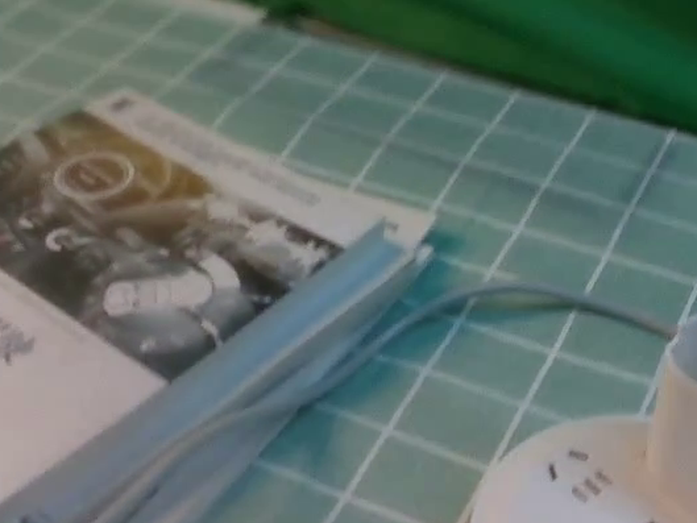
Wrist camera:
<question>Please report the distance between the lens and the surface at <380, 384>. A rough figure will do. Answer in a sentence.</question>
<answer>The z-distance from the camera to the surface at <380, 384> is 53 cm.</answer>
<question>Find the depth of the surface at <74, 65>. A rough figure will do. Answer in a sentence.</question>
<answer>In this image, the depth of the surface at <74, 65> is roughly 72 cm.</answer>
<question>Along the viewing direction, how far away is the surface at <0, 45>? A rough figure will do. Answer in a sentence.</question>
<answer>The depth at the surface at <0, 45> is 74 cm.</answer>
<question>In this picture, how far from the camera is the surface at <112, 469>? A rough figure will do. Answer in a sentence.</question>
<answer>From the viewpoint of this photo, the surface at <112, 469> is 46 cm away.</answer>
